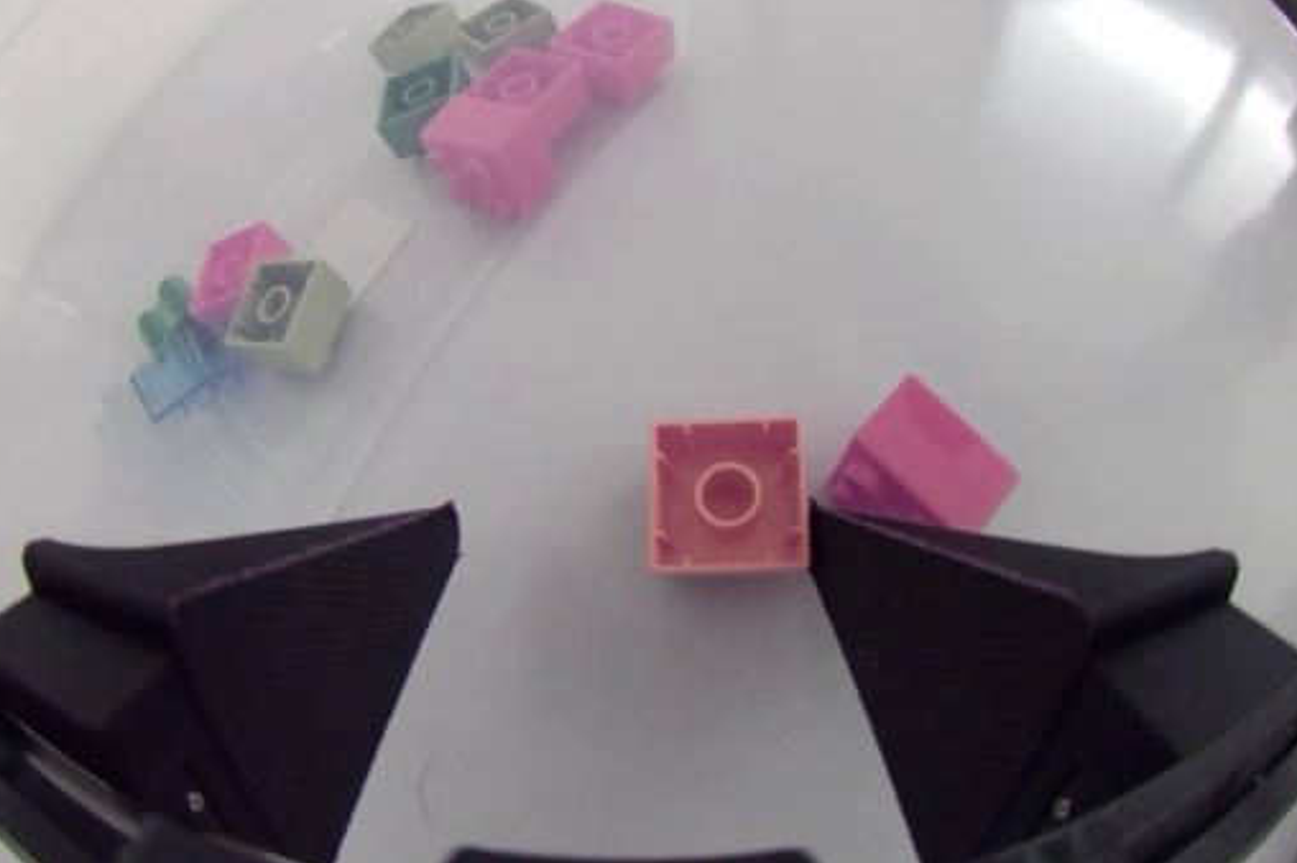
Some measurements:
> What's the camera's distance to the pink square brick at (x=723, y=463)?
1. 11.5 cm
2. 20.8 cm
1
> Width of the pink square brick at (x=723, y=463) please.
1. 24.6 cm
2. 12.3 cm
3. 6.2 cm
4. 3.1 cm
4
